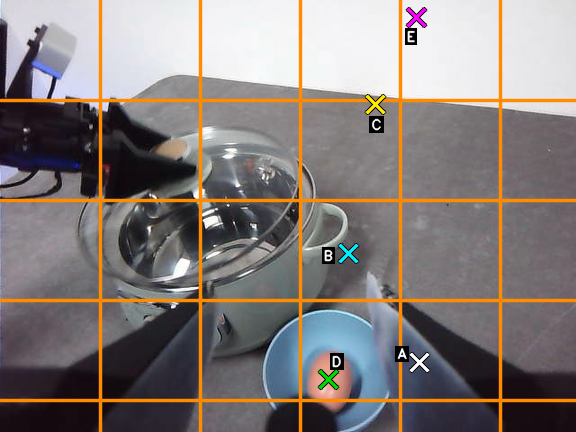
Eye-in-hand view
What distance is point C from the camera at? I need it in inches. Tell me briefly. About 32.2 in from the camera.
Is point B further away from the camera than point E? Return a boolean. False
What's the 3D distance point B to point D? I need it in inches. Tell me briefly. 7.7 in
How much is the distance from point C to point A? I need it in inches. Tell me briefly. About 30.7 in.
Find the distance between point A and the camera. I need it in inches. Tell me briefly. Point A sits about 3.7 in away.
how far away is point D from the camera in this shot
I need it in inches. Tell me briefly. Approximately 15.1 in.
